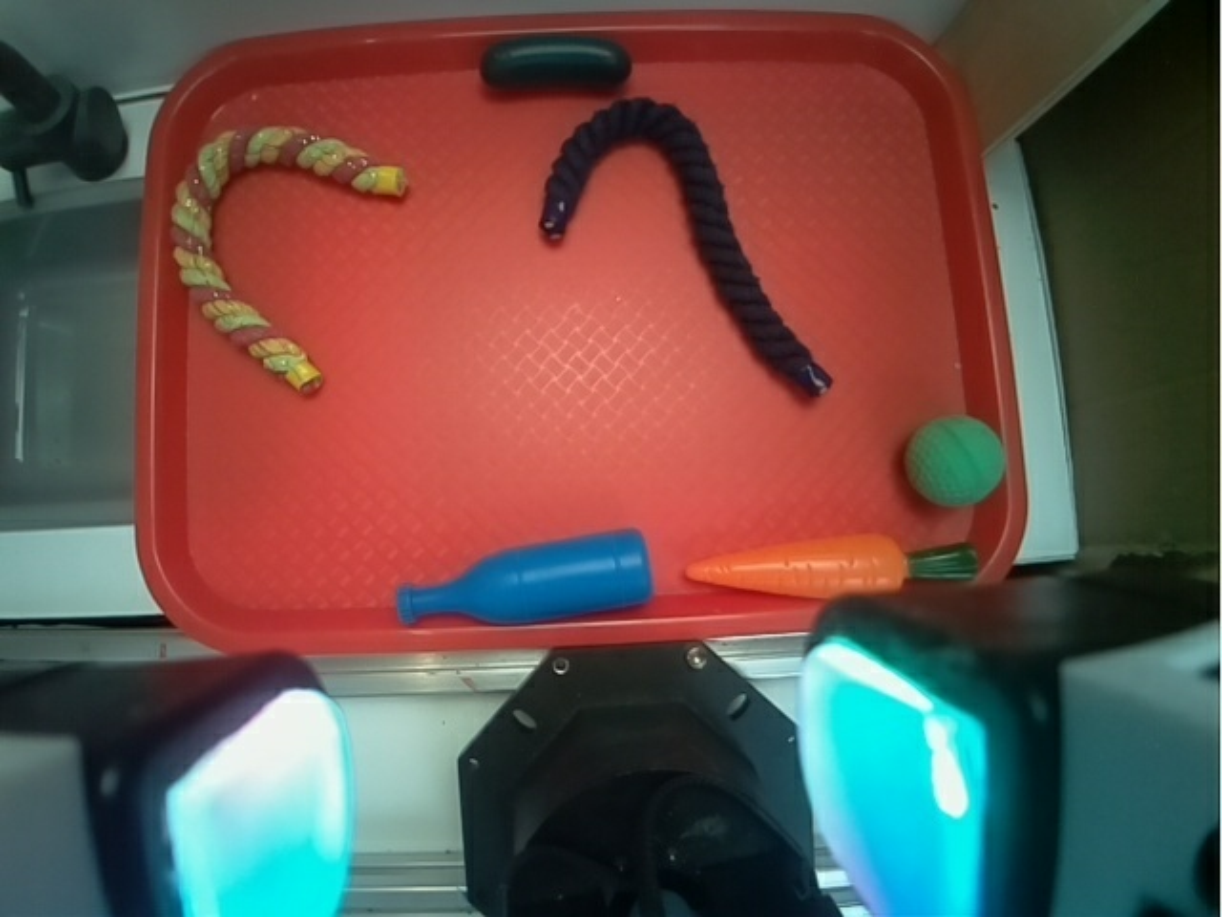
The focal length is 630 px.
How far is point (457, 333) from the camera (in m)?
0.294
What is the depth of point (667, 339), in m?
0.295
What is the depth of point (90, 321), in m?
0.308
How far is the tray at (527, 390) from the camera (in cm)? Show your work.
True span ≈ 40.5 cm
Opposite edges: (139, 348), (1003, 311)
Span in the image = √((1003 − 139)² + (348 − 311)²) = 865 px
Depth = focal length × true span / span in the image = 630 × 40.5 / 865 = 29.5 cm
